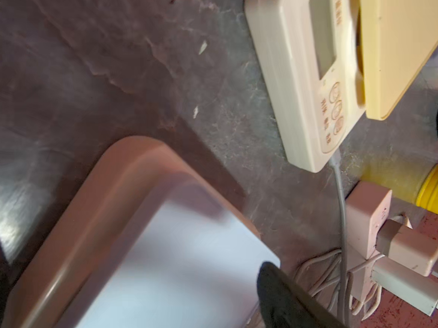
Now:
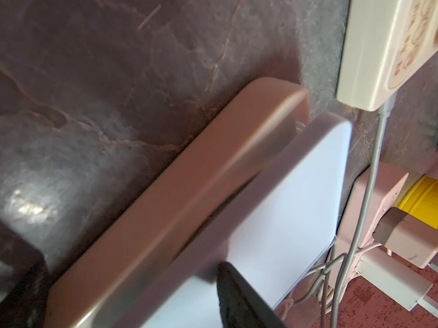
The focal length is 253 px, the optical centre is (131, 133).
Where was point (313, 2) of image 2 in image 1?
[236, 121]
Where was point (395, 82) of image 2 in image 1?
[330, 147]
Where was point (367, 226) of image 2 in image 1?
[365, 242]
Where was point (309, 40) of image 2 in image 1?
[243, 141]
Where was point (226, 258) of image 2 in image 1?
moved
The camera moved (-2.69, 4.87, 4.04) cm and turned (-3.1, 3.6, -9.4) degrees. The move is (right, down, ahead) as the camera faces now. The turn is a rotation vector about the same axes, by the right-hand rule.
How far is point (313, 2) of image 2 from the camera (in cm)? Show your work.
Match in image 1: (236, 121)
Lens distortion: small, but non-square pixels can throw off triangulation
Estimated depth ≈ 11.1 cm
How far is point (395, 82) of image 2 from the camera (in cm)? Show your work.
Match in image 1: (330, 147)
Lens distortion: small
With the camera's turn undone = (330, 147) rotated by (3.1, -3.6, 9.4) degrees = (301, 162)
Shift in x = 301 - 395 = -94 px
Pixels from centre = 301 - 131 = 170 px
Depth = (focal length · move right - pixels from centre · move ahead) / shift = (253 · (-2.69) - 170 · 4.04) / (-94) = (-680.57 - 686.8) / (-94) = -1367.37 / (-94) = 14.5 cm
